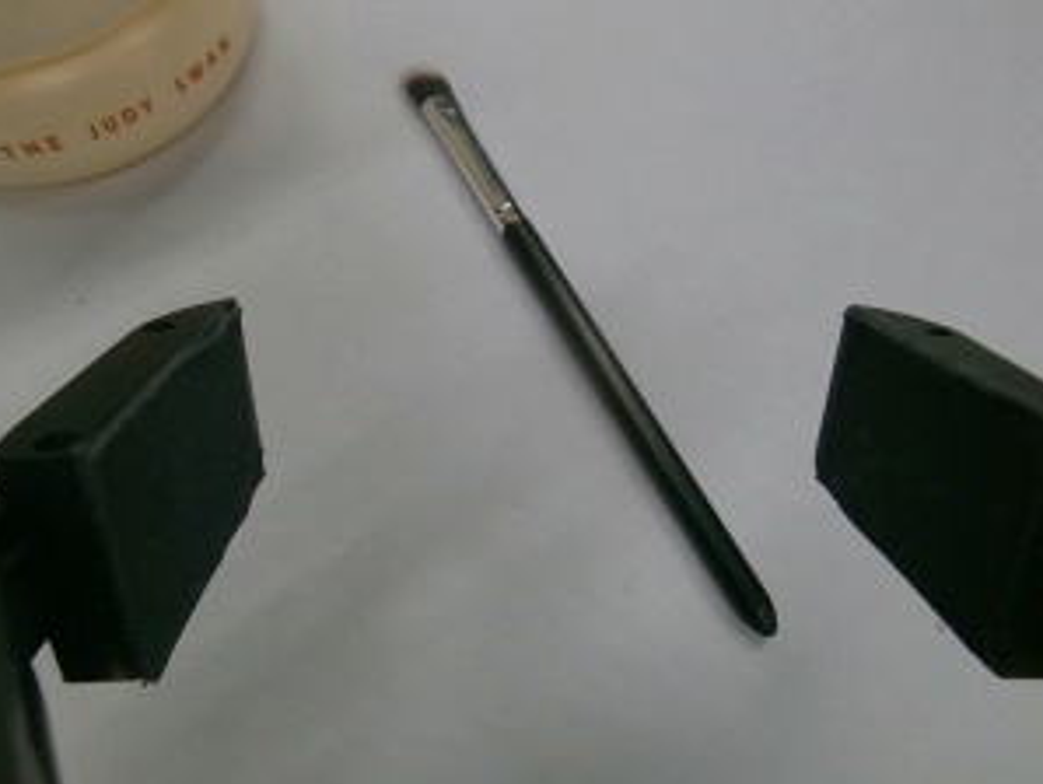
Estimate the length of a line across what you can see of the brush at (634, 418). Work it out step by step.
Real size ≈ 15.7 cm
Edges: (417, 71), (771, 635)
Size in pixels = √((771 − 417)² + (635 − 71)²) = 666 px
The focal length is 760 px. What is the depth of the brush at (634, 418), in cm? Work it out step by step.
Distance from the camera = focal length × real size ÷ size in pixels = 760 × 15.7 ÷ 666 = 17.9 cm
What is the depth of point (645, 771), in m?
0.143
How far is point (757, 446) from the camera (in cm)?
16.6
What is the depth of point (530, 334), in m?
0.171
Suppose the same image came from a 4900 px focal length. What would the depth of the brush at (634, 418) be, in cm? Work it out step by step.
Distance from the camera = focal length × real size ÷ size in pixels = 4900 × 15.7 ÷ 666 = 115.5 cm
